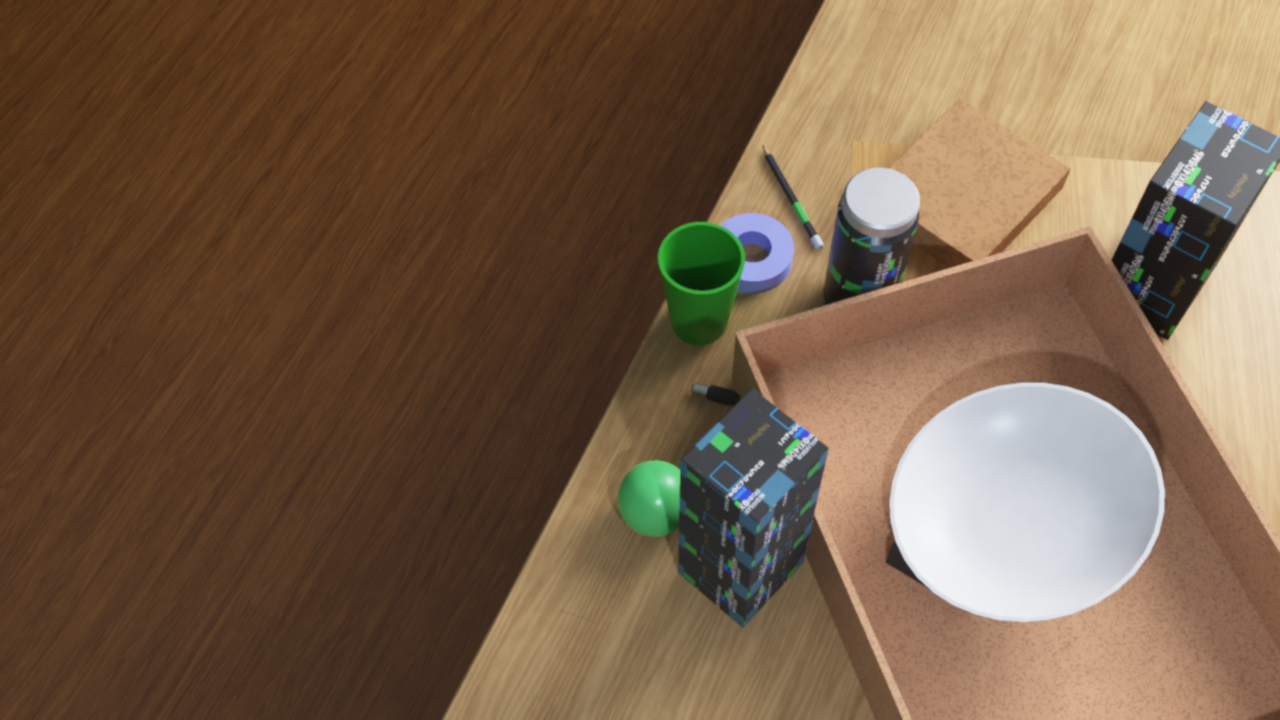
Question: distance camera the spot at (493, 413)
Answer: 1983 millimeters

Question: The plug at pixel (716, 394) — depth?
Answer: 1133 millimeters

Question: Please give distance of the box at pixel (1193, 212) from the spot at (493, 413).
Answer: 1136 millimeters

Question: What is the Euclidean distance between the plug at pixel (716, 394) and the spot at (1000, 458)?
Answer: 224 millimeters

Question: At what distance from the camera does the jar at pixel (871, 234) appear?
Answer: 1059 millimeters

Question: Find the depth of the spot at (695, 463).
Answer: 899 millimeters

